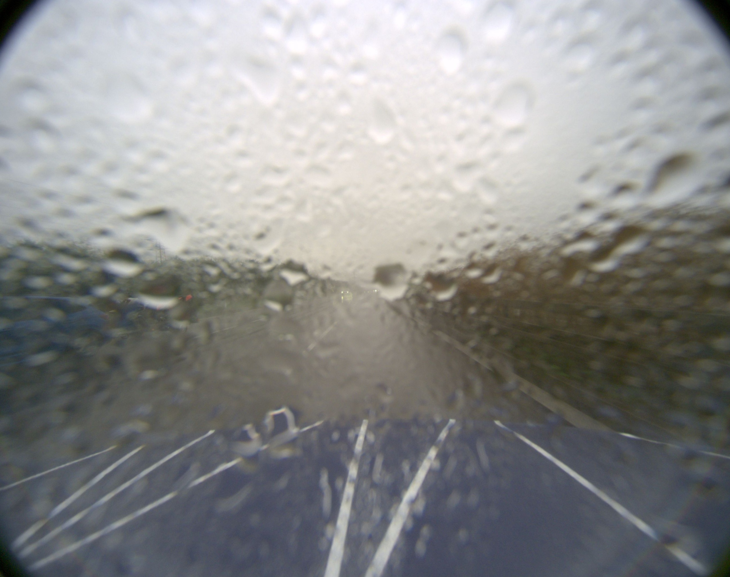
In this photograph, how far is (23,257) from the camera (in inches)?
557

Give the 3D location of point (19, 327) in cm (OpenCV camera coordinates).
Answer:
(-702, 73, 518)

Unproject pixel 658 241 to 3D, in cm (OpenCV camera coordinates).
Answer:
(409, -70, 359)

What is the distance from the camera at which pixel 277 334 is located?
9.50 metres

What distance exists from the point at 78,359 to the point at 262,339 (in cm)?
420

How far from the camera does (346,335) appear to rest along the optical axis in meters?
7.15

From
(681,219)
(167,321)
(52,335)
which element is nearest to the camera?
(681,219)

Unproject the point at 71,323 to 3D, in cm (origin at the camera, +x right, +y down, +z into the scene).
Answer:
(-688, 75, 598)

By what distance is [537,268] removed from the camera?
5.56m

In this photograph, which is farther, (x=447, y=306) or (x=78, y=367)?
(x=447, y=306)

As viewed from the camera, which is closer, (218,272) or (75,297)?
(75,297)

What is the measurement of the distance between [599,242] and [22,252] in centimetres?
2483

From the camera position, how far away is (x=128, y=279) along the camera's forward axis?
2177cm

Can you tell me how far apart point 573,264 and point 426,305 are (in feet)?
31.8

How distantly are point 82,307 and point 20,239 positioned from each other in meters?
18.2

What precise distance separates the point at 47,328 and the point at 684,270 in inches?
449

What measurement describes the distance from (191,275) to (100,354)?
25909 mm

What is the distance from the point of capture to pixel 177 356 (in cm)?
681

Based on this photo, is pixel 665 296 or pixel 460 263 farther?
pixel 460 263

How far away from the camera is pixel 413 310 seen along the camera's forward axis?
15936mm

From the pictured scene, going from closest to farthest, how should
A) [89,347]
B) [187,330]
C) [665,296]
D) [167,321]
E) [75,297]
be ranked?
1. [665,296]
2. [89,347]
3. [167,321]
4. [187,330]
5. [75,297]

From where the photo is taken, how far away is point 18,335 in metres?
5.01

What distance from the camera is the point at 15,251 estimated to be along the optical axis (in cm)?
1509
